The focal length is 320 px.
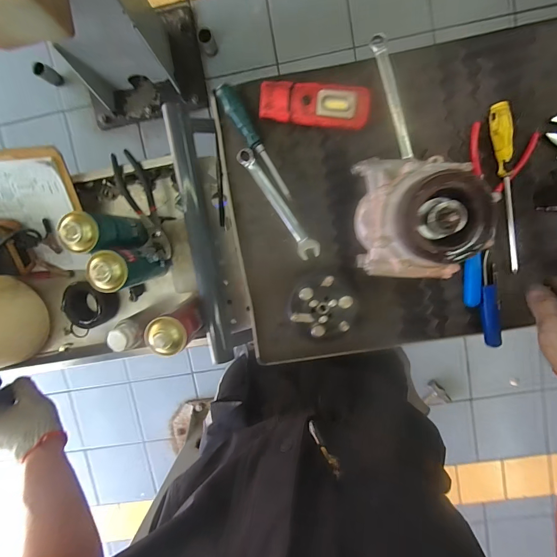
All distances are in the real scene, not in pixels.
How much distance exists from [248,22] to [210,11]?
147mm

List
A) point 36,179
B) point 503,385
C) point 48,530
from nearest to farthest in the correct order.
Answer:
1. point 48,530
2. point 36,179
3. point 503,385

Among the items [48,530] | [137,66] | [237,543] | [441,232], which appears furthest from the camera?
[137,66]

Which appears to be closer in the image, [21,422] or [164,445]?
[21,422]

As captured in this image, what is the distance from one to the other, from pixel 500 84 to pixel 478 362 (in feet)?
4.078

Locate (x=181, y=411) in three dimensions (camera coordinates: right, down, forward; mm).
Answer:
(-426, 585, 1389)

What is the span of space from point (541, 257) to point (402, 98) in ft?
1.102

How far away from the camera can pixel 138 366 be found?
1408mm

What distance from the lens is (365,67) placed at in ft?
1.542

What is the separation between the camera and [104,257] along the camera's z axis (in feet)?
1.529

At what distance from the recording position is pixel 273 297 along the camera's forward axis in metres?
0.515

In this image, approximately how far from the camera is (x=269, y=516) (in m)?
0.226

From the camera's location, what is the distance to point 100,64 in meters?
1.087

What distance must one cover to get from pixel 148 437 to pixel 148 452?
0.105 m

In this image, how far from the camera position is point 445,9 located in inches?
47.08

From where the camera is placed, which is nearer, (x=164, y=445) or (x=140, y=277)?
(x=140, y=277)

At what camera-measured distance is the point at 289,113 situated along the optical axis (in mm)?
465

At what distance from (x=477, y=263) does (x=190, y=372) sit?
123.2 centimetres

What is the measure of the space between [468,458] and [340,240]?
149.6 cm

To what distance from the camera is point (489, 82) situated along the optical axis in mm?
475

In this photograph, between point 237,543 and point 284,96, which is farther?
point 284,96

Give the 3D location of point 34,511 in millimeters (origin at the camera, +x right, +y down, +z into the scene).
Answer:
(-310, 296, 403)

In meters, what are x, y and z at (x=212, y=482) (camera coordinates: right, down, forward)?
(-0.055, 0.168, 0.261)
